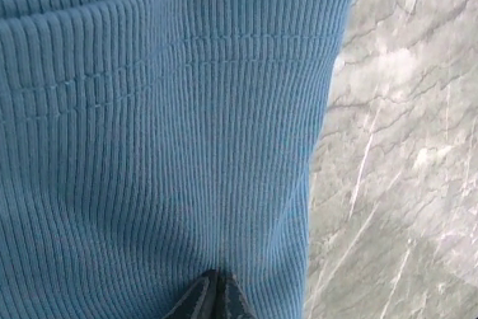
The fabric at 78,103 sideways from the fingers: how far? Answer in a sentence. To be in line with the fabric, the fingertips should slide 2.5 cm to the left.
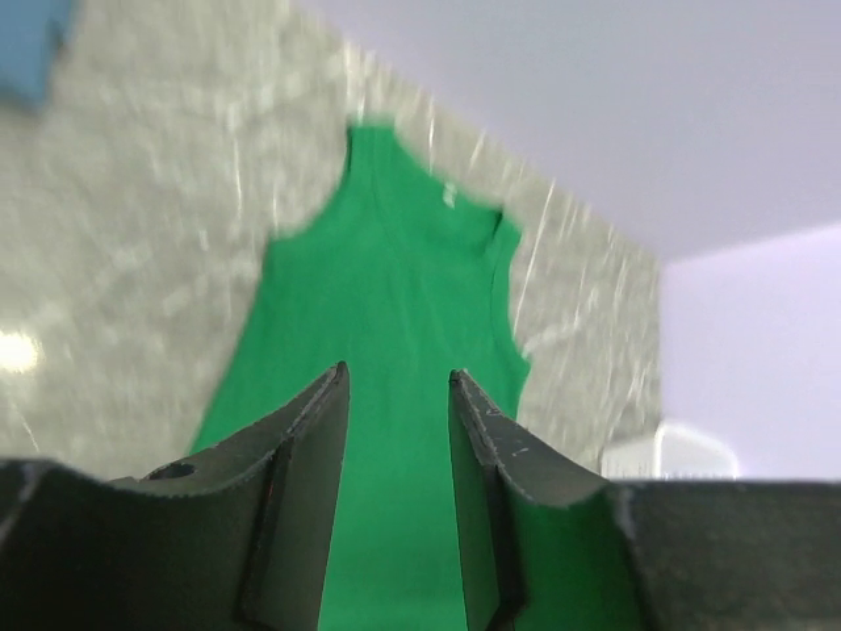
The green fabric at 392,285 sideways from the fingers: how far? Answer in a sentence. To be in line with the green fabric at 392,285, the fingertips should slide 2.5 cm to the left.
